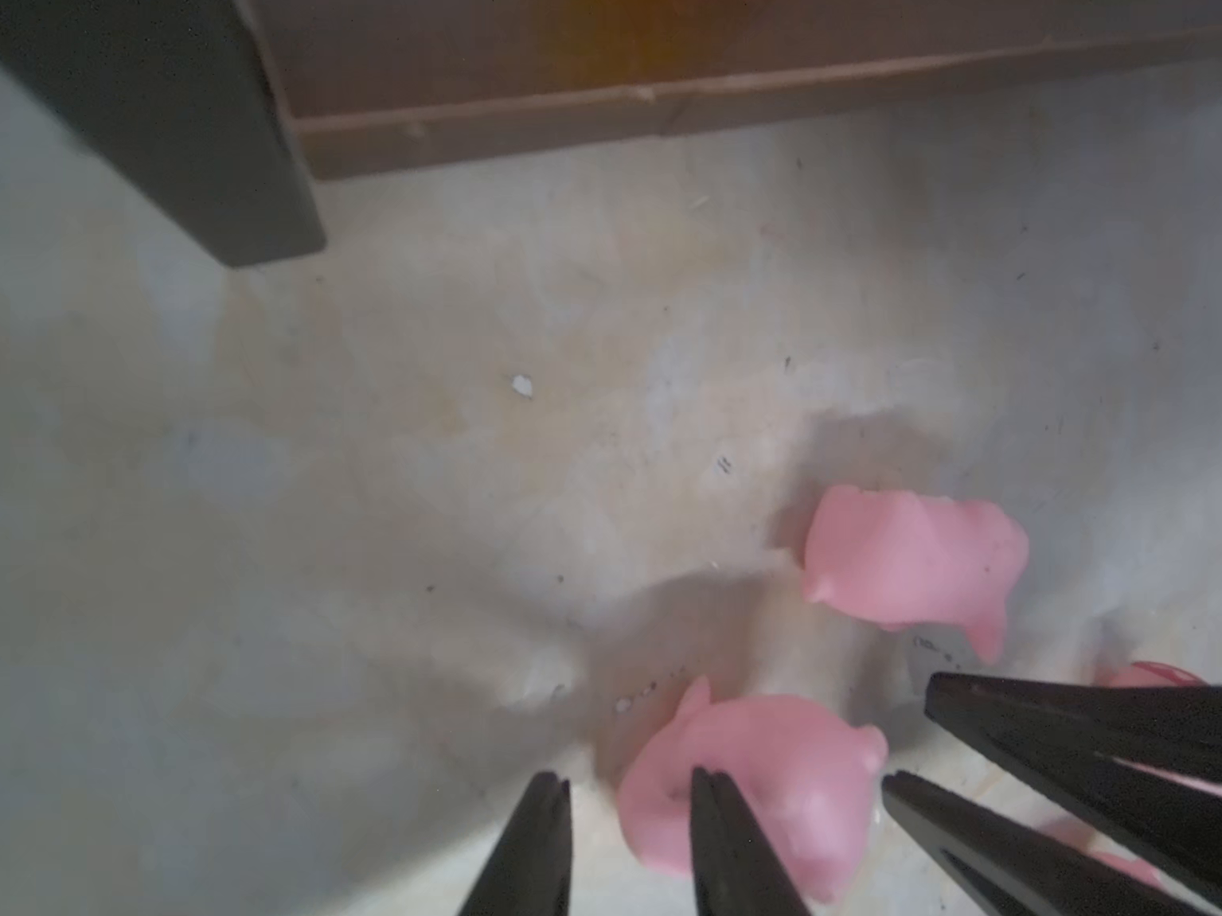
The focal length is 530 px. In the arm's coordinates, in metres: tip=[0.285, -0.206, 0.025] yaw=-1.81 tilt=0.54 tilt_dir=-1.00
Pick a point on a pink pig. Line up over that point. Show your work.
Pink pig: pixel (907, 558)
Spot straight below the gripper: (585, 741)
Gap right in the image ≈ 0.055 m
Gap up in the image ≈ 0.035 m
Image right, in the arm's axes = (cos(yaw), sin(yaw)) = (cos(-1.81), sin(-1.81)) = (-0.237, -0.972)
Image up, in the arm's axes = (-sin(yaw), cos(yaw)) = (0.972, -0.237)
Move = gap right × image right + gap up × image up = 0.055 × (-0.237, -0.972) + 0.035 × (0.972, -0.237) = (0.021, -0.062) m
Target = tip + move = (0.285, -0.206) + (0.021, -0.062) = (0.306, -0.268) m
Distance to move = √(0.021² + (-0.062)²) = 0.065 m
Lined up before the move (within 0.02 m)? 0.065 ≥ 0.02, so no
